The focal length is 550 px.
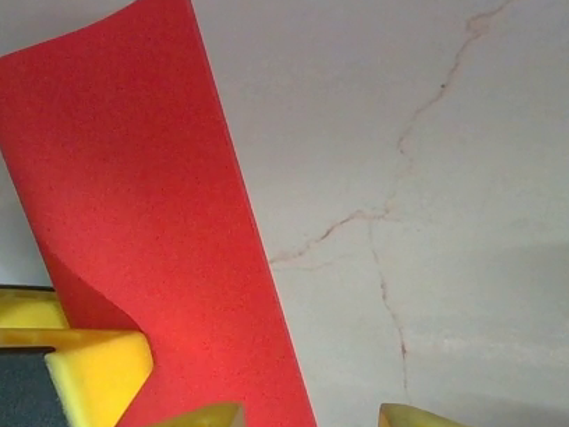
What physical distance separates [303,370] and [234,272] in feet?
0.12

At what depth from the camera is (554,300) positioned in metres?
0.11

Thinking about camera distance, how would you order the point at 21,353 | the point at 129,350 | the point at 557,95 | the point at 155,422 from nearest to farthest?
the point at 557,95, the point at 21,353, the point at 129,350, the point at 155,422

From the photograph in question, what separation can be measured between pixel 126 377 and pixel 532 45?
15.0 cm

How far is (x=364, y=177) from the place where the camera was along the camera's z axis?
127 mm

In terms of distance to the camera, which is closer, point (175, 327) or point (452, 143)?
point (452, 143)

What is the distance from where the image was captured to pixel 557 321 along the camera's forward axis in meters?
0.11

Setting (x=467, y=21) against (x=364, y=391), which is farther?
(x=364, y=391)

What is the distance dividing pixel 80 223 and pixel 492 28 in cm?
16.4

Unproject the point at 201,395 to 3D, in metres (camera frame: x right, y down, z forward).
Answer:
(-0.029, 0.065, 0.193)

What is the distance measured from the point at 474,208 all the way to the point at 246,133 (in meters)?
0.06

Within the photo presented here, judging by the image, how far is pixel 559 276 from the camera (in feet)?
0.34

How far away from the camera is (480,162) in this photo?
109 mm

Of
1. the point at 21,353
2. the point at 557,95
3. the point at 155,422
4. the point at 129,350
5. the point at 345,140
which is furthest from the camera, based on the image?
the point at 155,422

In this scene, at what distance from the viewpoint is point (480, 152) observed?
0.11 metres

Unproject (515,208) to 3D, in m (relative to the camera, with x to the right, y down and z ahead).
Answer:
(0.046, -0.001, 0.107)

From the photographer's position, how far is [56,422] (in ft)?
0.51

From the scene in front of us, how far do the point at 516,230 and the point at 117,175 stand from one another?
132mm

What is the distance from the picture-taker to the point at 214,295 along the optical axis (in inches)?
6.85

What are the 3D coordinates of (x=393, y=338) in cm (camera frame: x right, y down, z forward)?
(2.7, 3.1, 13.5)

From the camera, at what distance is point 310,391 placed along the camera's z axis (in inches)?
6.28

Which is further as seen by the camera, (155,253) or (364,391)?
(155,253)

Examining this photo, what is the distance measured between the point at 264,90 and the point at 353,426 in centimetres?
9.5
